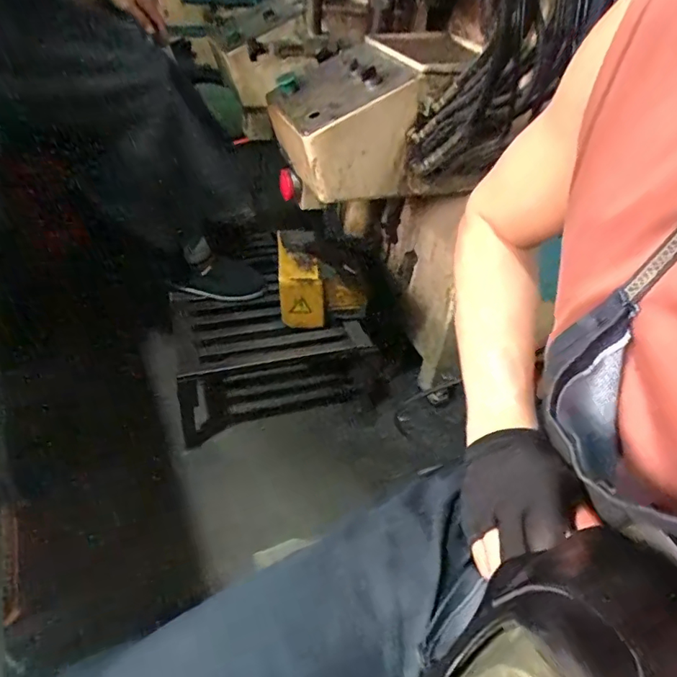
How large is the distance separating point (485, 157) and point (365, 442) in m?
0.827

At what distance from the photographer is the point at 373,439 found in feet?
4.507

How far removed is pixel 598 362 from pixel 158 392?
1.101 meters

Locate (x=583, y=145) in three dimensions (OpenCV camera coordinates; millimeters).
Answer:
(144, -114, 294)

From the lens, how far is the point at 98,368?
1121mm

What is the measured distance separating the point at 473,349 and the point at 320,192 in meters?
0.530

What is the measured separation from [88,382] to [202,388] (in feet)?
0.823

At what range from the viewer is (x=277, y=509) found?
1.323 m

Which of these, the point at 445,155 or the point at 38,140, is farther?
the point at 38,140

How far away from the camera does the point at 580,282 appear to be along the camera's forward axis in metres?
0.294

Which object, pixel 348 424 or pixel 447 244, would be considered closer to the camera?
pixel 447 244

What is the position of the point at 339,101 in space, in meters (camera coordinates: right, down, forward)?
(0.002, -0.412, 0.870)

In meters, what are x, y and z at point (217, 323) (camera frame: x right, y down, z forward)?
(-0.296, -0.038, 1.220)

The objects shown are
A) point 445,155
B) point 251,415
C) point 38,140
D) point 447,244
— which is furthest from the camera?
point 251,415

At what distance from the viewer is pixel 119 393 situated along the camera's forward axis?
1154 millimetres

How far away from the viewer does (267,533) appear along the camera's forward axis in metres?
1.299

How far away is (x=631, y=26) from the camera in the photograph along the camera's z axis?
256 millimetres

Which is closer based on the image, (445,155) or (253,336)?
(445,155)

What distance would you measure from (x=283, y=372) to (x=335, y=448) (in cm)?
25.3

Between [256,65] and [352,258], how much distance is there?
530 mm

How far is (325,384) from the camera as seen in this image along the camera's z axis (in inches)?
55.42

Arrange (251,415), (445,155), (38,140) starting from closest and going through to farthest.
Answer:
(445,155) < (38,140) < (251,415)

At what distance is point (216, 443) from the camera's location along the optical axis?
1272 mm
